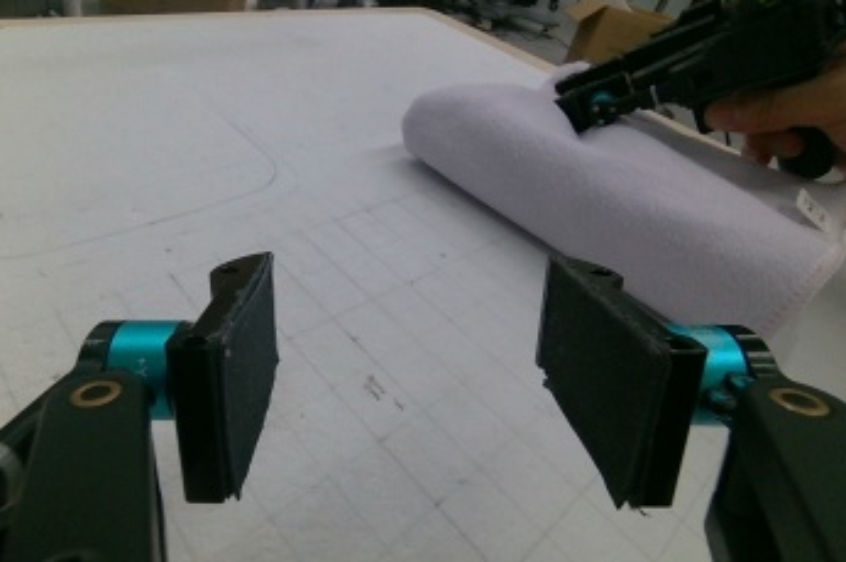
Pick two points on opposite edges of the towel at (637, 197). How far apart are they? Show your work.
Physical span ≈ 18.5 cm
Opposite edges: (420, 99), (823, 282)
Span in the image = √((823 − 420)² + (282 − 99)²) = 443 px
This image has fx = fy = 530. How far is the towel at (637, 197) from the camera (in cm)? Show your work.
Distance from the camera = focal length × physical span / span in the image = 530 × 18.5 / 443 = 22.1 cm
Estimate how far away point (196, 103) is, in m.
0.305
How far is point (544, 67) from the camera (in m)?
0.501
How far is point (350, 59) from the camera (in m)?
0.410
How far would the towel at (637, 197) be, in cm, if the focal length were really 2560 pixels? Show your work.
Distance from the camera = focal length × physical span / span in the image = 2560 × 18.5 / 443 = 106.9 cm
